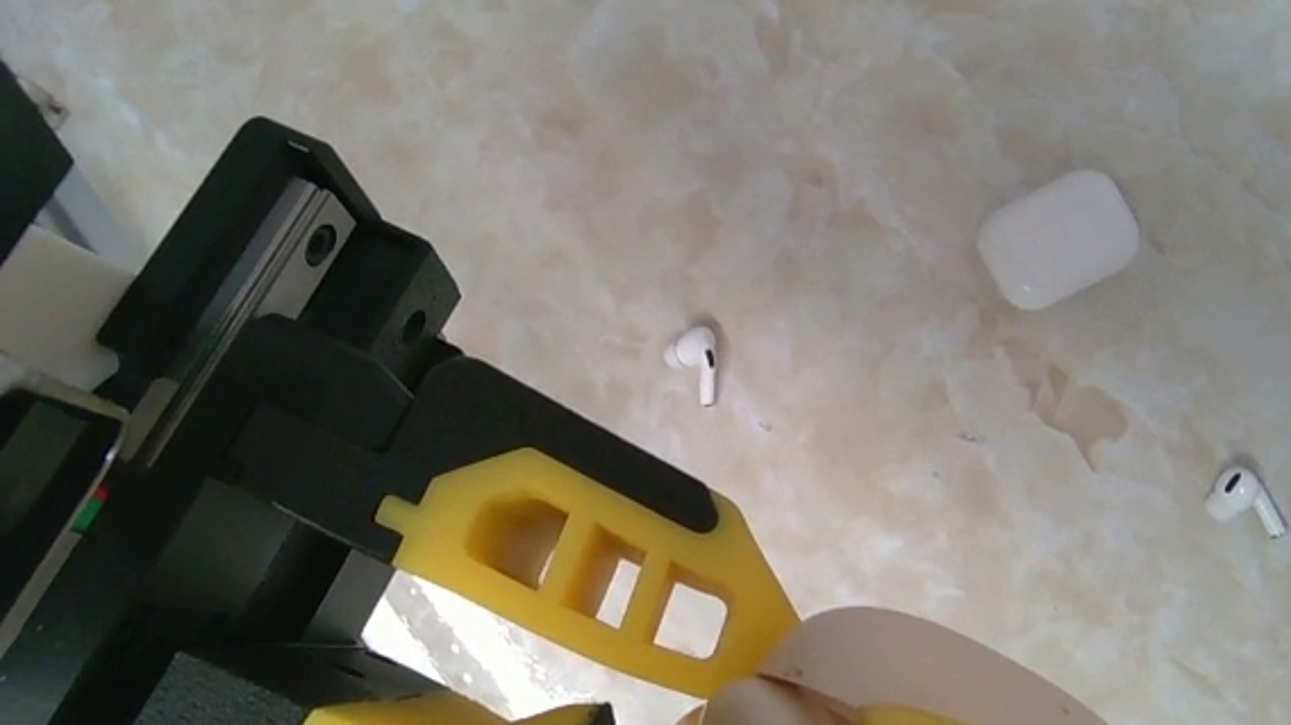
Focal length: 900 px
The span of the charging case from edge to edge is 5.9 centimetres.
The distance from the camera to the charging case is 35.3 centimetres.
